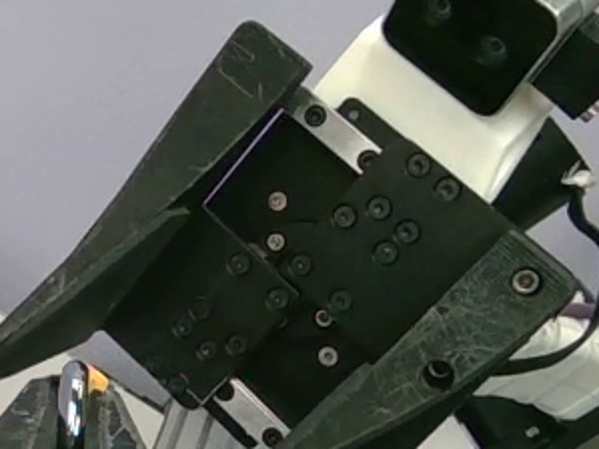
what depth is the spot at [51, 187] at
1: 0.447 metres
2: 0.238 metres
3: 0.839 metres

3

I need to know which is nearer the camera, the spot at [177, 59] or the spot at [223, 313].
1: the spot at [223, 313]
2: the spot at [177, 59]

1

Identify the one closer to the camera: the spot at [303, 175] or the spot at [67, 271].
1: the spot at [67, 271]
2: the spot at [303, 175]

1

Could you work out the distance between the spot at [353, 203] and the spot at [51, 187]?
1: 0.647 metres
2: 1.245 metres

1

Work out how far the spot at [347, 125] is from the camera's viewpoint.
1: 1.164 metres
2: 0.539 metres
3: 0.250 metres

3

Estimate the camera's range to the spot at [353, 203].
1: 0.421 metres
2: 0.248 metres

2

